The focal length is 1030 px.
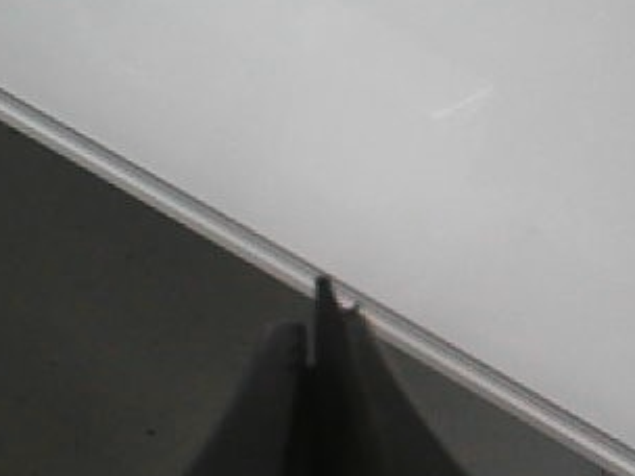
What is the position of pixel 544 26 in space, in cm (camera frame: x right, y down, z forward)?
(8.0, -7.5, 36.0)

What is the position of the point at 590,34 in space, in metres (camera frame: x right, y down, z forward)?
(0.095, -0.071, 0.355)

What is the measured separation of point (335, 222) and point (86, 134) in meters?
0.13

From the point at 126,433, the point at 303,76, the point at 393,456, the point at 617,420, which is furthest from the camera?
the point at 126,433

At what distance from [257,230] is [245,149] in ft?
0.14

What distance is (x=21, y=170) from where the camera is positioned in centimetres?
119.5

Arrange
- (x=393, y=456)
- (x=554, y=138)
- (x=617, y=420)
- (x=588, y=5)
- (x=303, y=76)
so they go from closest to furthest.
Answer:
1. (x=393, y=456)
2. (x=588, y=5)
3. (x=554, y=138)
4. (x=303, y=76)
5. (x=617, y=420)

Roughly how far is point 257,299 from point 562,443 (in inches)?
28.86

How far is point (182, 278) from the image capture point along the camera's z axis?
1.17m

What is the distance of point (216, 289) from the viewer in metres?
1.17

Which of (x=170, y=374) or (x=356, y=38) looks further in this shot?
(x=170, y=374)

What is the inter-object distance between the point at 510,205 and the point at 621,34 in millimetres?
86

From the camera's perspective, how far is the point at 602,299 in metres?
0.42

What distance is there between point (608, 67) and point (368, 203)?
11.9cm

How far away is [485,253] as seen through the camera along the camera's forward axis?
0.43 meters

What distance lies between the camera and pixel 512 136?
1.282 feet

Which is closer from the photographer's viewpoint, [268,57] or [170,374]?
[268,57]

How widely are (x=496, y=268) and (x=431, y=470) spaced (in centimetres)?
35.1

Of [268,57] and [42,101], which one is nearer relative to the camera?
[268,57]

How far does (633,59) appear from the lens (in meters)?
0.35

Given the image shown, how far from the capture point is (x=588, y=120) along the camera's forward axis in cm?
37.4

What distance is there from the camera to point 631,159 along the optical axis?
0.38 m

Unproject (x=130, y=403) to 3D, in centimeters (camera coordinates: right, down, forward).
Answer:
(-20.3, 17.8, 114.3)
